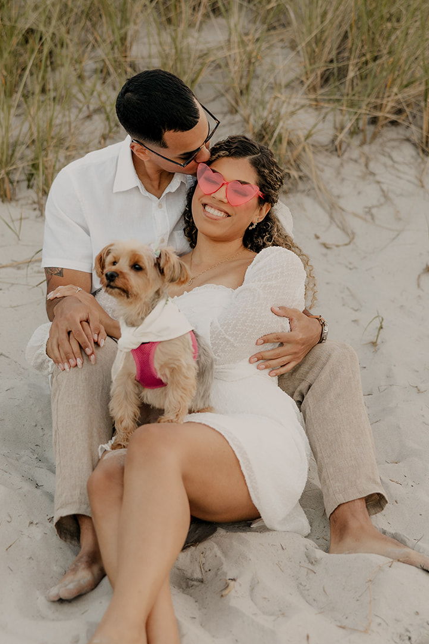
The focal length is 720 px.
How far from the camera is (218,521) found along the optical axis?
2688 mm

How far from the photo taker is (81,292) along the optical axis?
10.3 feet

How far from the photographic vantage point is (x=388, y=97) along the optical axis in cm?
538

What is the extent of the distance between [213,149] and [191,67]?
2394 millimetres

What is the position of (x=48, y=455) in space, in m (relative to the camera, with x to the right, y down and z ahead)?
(-0.77, 0.62, 3.32)

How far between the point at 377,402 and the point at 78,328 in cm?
177

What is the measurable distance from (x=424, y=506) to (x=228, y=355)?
3.47ft

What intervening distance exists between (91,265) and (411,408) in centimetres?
179

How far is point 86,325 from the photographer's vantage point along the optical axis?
2.91 m

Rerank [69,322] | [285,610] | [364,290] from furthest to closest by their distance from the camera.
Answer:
1. [364,290]
2. [69,322]
3. [285,610]

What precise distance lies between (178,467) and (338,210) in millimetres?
3344

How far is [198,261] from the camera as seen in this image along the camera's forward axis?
3.30 metres

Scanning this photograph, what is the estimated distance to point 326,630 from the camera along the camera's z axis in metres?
2.33

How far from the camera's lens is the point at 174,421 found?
258cm

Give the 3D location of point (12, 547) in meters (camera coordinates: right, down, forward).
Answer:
(-0.72, 0.80, 2.58)

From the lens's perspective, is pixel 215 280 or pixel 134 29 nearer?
pixel 215 280

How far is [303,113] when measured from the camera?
5541 mm

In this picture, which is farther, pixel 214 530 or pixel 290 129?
pixel 290 129

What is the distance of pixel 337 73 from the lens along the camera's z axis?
5666mm

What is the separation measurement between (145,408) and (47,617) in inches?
33.3

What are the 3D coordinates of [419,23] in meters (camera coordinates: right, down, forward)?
(1.55, -2.26, 5.41)

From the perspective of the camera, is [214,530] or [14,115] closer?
[214,530]

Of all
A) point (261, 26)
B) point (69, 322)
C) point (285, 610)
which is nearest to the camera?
point (285, 610)
